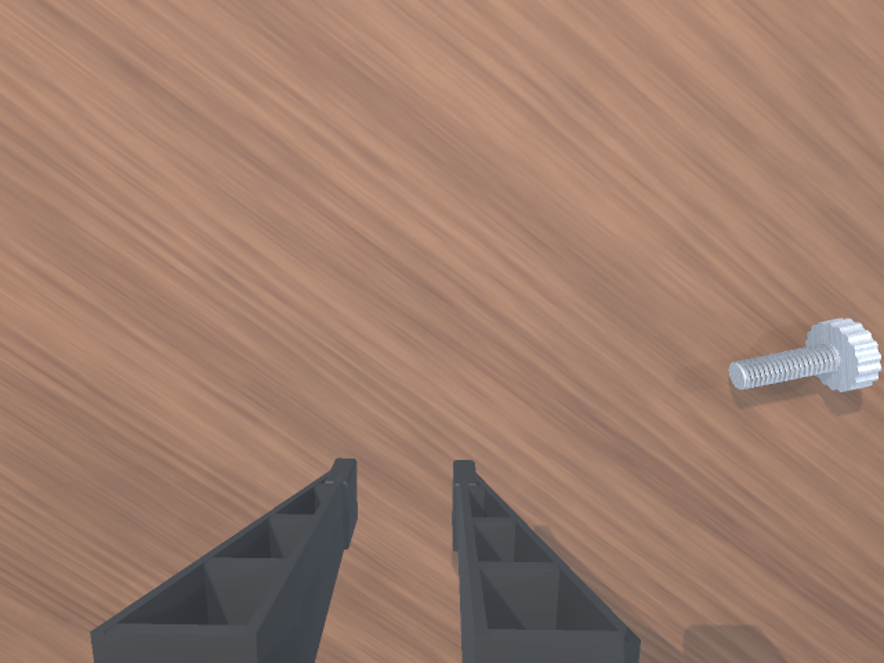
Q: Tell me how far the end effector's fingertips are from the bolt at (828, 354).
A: 0.175 m.
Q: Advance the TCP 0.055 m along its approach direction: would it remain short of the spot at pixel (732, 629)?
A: Yes.
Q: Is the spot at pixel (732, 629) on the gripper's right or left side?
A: Right.
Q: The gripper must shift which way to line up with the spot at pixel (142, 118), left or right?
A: Left.
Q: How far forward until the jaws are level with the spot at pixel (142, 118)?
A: 0.077 m.
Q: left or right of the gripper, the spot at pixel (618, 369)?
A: Right.
